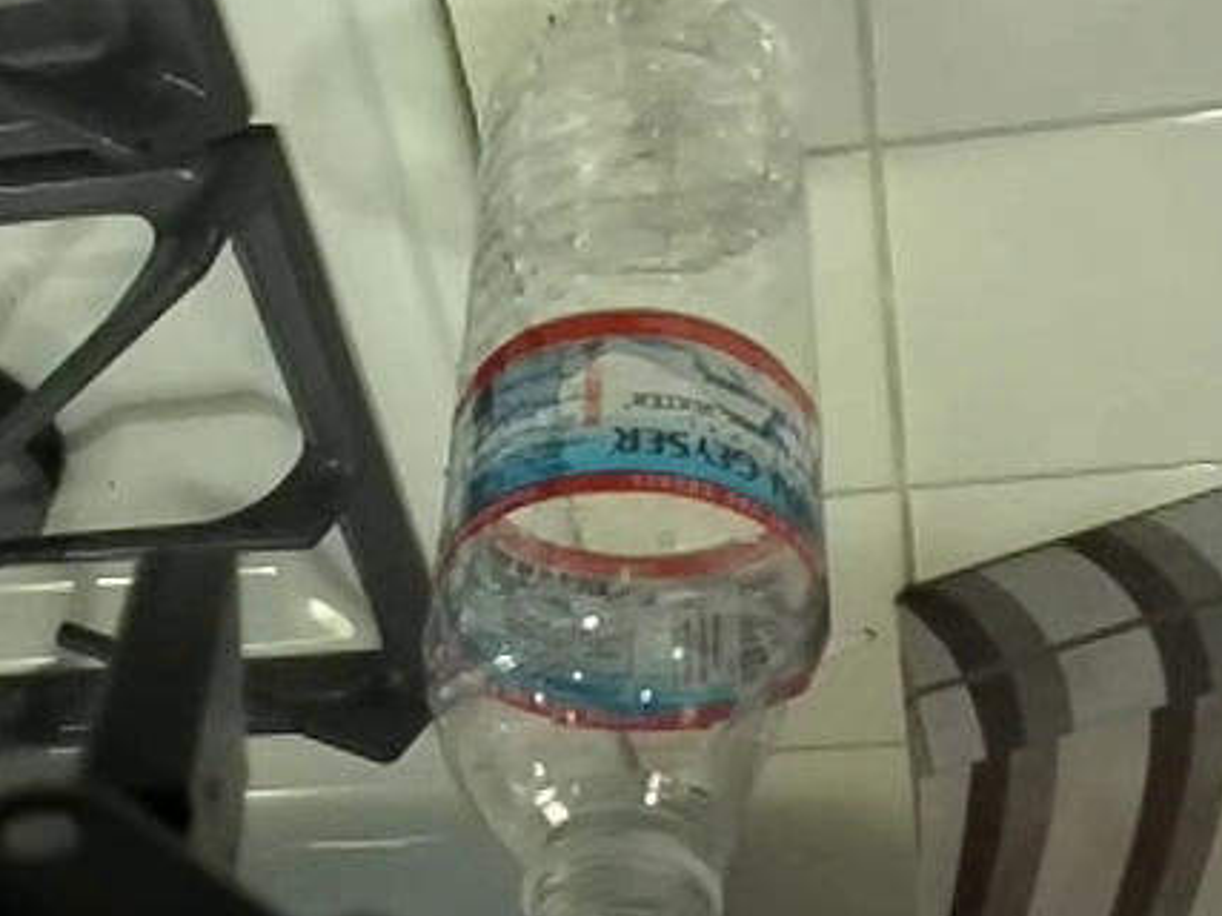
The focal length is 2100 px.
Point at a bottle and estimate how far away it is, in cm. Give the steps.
Location: (631, 562)
Opposite edges: (449, 467), (819, 510)
Span in pixels = sqrt((819 - 449)^2 + (510 - 467)^2) = 372 px
True span: about 5.8 cm
Distance from the camera = focal length * true span / span in pixels = 2100 * 5.8 / 372 = 32.7 cm
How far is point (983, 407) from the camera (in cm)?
49.2
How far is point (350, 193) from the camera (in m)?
0.46
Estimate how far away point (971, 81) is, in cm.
41.3
